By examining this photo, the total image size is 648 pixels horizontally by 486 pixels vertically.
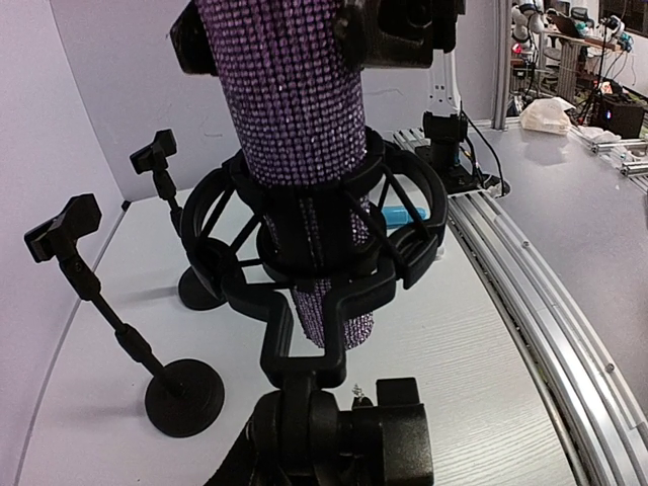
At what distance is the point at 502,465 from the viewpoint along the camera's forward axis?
0.874 feet

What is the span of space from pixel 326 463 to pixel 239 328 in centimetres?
43.0

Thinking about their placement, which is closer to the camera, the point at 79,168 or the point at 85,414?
the point at 85,414

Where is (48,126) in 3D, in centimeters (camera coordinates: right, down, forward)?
(-55.4, -23.1, 54.4)

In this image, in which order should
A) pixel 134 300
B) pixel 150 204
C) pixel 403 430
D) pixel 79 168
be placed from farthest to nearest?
pixel 150 204 → pixel 79 168 → pixel 134 300 → pixel 403 430

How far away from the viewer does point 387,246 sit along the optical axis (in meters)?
0.091

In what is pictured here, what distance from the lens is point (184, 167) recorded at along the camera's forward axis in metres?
0.829

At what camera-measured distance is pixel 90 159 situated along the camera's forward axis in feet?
2.312

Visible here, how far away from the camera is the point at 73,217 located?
24.1cm

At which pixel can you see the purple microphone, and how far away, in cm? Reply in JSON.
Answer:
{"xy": [295, 112], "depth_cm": 8.1}

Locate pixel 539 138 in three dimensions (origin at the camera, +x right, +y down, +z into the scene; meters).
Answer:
(0.613, -0.269, 0.776)

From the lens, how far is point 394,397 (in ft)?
0.233

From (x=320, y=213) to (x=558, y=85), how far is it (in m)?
3.727

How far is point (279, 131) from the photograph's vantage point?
0.278 ft

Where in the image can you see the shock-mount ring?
[410, 254]

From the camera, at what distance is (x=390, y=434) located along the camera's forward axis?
0.061 metres

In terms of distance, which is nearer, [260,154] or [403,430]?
[403,430]

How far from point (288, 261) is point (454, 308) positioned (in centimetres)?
39.3

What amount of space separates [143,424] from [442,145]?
68.9 centimetres
